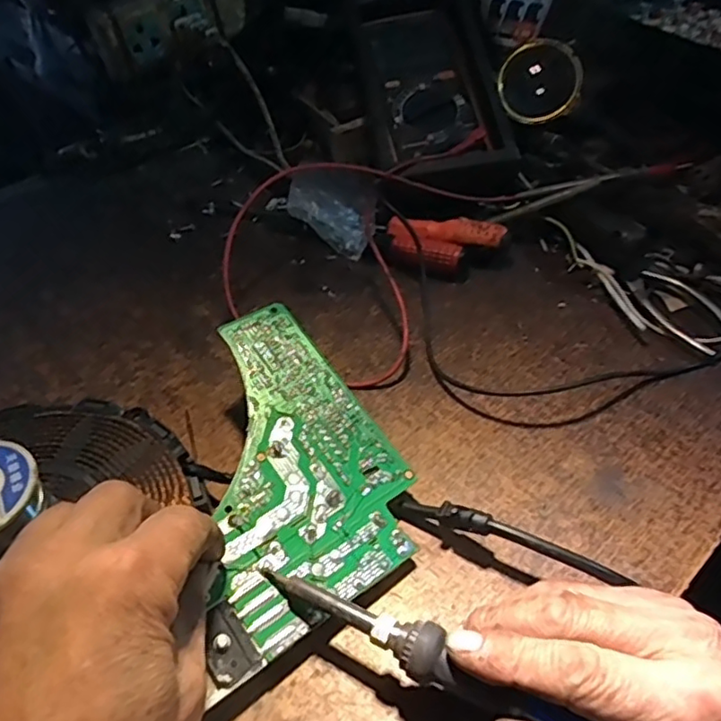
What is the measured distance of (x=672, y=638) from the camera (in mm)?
228

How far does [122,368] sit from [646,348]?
0.35 metres

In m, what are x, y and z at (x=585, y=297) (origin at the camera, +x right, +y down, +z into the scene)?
(0.164, -0.046, 0.455)

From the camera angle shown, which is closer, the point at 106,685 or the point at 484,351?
the point at 106,685

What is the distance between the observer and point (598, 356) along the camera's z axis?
0.41 m

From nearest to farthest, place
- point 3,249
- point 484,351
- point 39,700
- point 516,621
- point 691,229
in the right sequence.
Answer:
point 39,700 → point 516,621 → point 484,351 → point 691,229 → point 3,249

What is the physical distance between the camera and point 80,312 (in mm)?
459

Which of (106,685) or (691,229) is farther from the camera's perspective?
(691,229)

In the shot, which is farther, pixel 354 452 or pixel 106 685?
pixel 354 452

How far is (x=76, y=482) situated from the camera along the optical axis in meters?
0.33

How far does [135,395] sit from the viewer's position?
0.40 meters

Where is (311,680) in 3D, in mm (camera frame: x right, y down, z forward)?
(-22, 142, 276)

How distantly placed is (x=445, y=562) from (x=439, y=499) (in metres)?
0.04

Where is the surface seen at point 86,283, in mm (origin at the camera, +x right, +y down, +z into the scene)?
(-213, -60, 484)

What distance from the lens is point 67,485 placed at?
13.02 inches

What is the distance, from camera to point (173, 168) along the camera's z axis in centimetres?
61.7

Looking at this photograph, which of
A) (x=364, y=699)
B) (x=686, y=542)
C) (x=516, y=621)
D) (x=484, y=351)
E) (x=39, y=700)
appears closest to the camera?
(x=39, y=700)

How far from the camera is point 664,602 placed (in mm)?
249

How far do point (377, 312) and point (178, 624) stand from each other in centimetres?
26.7

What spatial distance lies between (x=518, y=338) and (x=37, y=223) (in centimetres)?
42.6

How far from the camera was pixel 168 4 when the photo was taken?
534mm

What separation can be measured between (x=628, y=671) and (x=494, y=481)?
0.448 ft

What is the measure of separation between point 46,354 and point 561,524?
0.35 metres
